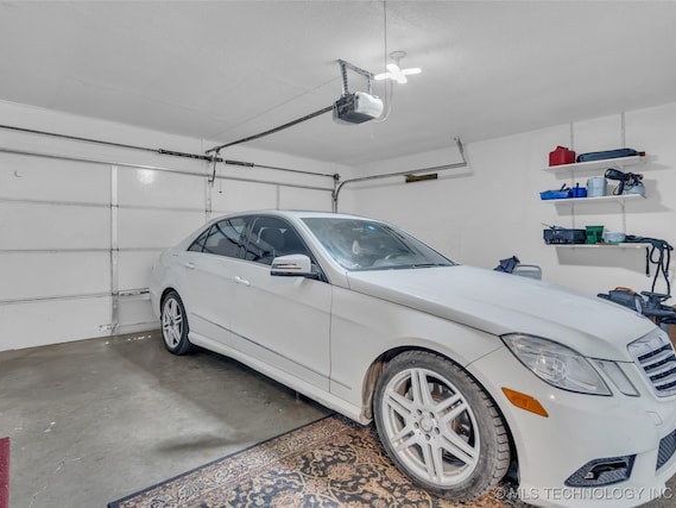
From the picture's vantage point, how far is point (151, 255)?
4938 mm

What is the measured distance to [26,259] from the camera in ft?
13.2

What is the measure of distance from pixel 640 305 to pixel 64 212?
6.41 metres

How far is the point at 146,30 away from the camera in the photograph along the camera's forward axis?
8.32 ft

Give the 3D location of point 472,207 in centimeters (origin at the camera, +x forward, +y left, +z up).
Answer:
(577, -212, 73)

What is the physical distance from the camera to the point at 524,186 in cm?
523

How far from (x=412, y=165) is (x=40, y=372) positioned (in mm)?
5821

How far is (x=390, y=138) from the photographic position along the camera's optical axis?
546 centimetres

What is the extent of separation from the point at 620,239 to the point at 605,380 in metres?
3.69

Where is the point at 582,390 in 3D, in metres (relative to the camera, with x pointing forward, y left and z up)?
(1.32, -0.88, -0.49)

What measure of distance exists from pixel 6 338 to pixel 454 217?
6114 millimetres

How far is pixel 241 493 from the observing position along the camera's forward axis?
165cm

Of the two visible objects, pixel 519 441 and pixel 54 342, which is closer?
pixel 519 441

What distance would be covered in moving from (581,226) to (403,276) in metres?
3.95

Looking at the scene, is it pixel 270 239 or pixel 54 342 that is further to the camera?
pixel 54 342

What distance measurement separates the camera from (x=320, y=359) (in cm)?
203

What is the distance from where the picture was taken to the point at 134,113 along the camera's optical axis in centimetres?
425

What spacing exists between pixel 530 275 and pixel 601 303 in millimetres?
2275

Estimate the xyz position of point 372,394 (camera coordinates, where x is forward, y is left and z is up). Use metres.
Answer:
(1.88, -0.18, -0.73)

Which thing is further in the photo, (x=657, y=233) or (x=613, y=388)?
(x=657, y=233)

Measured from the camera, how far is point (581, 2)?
2.30 m

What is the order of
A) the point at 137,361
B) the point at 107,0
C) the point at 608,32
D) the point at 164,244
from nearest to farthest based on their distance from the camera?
the point at 107,0 → the point at 608,32 → the point at 137,361 → the point at 164,244

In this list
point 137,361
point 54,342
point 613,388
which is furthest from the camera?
point 54,342
